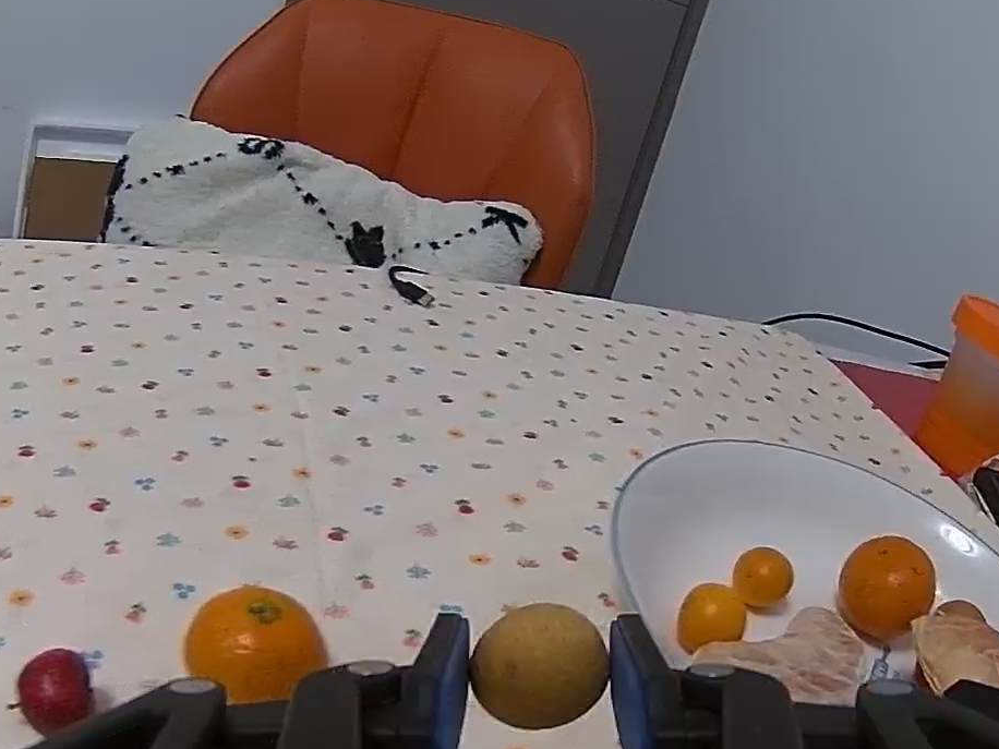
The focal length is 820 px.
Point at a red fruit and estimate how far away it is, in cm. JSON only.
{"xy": [58, 679], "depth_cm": 17.3}
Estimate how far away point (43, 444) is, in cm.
27.5
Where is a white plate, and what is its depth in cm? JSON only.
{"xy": [700, 503], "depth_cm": 32.7}
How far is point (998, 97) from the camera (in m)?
0.949
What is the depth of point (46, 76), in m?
1.285
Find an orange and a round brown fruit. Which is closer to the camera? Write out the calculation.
Orange: pixel (252, 640), depth ≈ 19.5 cm
Round brown fruit: pixel (537, 665), depth ≈ 14.0 cm
Depths: 14.0 < 19.5
Closer: round brown fruit
